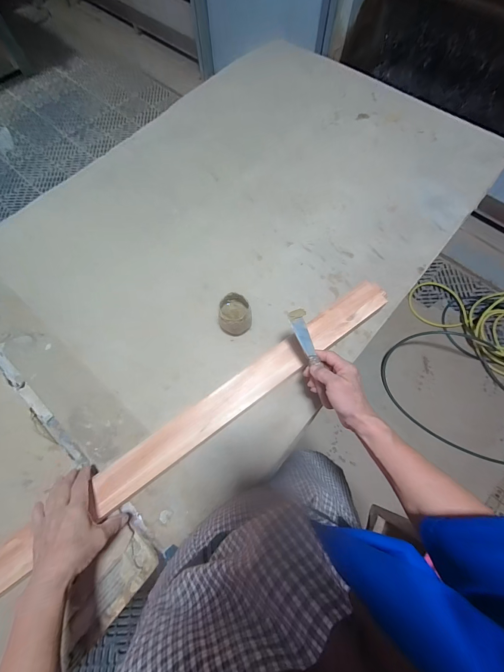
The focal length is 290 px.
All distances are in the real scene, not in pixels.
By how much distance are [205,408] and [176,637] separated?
0.294 m

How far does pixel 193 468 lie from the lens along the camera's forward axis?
1.588 ft

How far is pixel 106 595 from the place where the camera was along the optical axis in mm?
433

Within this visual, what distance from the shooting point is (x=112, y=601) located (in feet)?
1.421

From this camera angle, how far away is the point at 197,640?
0.652 ft

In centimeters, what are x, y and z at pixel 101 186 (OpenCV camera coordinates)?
(-37.8, -37.6, 71.7)

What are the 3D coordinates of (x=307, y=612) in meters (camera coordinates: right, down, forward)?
(0.035, 0.172, 0.178)

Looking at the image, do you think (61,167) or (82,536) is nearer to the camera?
(82,536)

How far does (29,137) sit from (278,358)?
8.713 ft

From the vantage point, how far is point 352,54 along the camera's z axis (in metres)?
1.683

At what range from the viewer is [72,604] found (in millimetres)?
420

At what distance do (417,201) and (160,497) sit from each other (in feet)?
2.758

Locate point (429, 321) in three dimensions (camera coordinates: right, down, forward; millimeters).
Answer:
(875, -73, 1407)

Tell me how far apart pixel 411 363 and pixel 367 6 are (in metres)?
1.829

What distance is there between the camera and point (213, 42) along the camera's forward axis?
192.8 cm

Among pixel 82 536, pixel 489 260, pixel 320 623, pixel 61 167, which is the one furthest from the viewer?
pixel 61 167

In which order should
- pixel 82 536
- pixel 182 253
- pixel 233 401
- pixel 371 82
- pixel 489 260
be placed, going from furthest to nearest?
1. pixel 489 260
2. pixel 371 82
3. pixel 182 253
4. pixel 233 401
5. pixel 82 536

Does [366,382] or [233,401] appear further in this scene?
[366,382]

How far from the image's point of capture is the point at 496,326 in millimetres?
1409

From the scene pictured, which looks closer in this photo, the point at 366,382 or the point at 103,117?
the point at 366,382

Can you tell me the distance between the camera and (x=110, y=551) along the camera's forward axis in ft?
1.482

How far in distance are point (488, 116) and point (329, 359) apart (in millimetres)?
2083

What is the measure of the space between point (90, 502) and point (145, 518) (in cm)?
9.1
